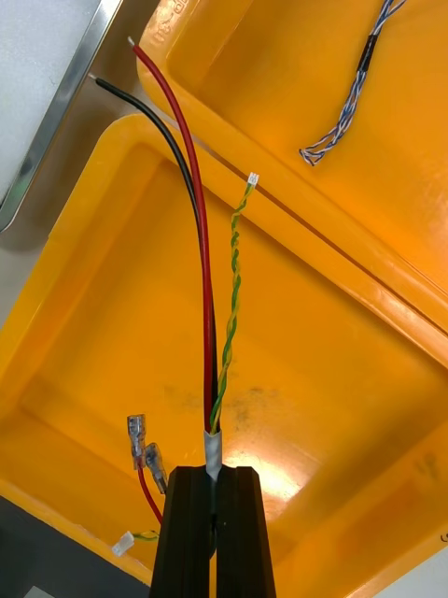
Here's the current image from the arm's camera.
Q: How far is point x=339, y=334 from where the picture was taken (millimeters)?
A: I'd say 283 mm.
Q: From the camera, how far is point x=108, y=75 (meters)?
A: Estimated at 0.243 m.
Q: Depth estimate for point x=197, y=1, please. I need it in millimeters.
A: About 172 mm.
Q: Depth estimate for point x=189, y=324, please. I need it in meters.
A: 0.294 m or so.
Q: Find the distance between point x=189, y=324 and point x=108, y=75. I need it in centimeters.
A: That's roughly 18.4 cm.
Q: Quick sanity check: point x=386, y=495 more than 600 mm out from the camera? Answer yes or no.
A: No.
